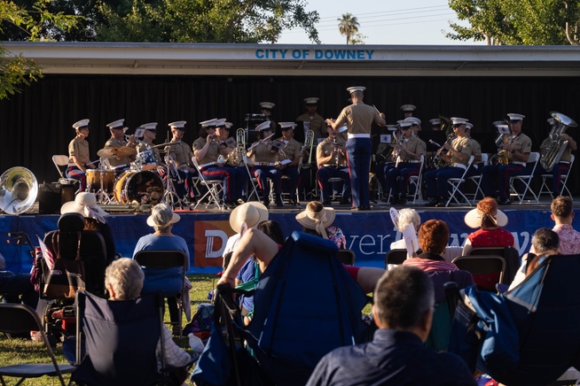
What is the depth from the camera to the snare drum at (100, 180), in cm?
1398.8
